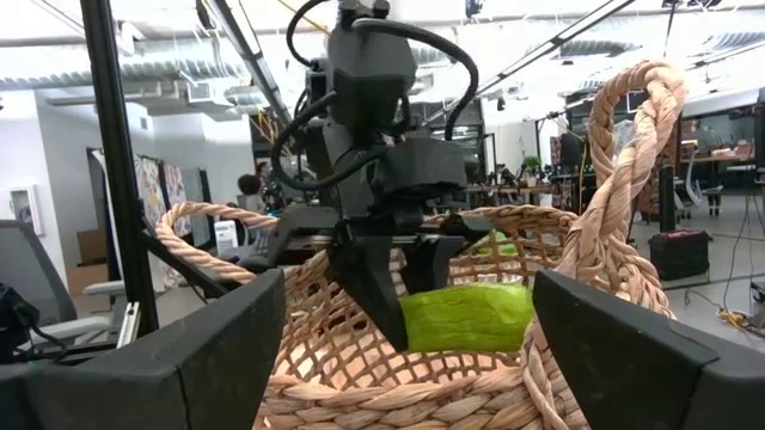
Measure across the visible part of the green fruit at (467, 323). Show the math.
Real size ≈ 3.8 cm
Opposite edges: (467, 284), (467, 350)
Size in the image = 350 - 284 = 66 px
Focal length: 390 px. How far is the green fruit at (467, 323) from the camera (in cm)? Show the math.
Distance = focal length · real size / size in the image = 390 · 3.8 / 66 = 22.5 cm
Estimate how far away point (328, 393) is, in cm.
15.6
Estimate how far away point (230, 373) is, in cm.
7.4
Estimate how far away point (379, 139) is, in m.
0.314
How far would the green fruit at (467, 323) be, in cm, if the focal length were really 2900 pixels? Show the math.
Distance = focal length · real size / size in the image = 2900 · 3.8 / 66 = 167.0 cm
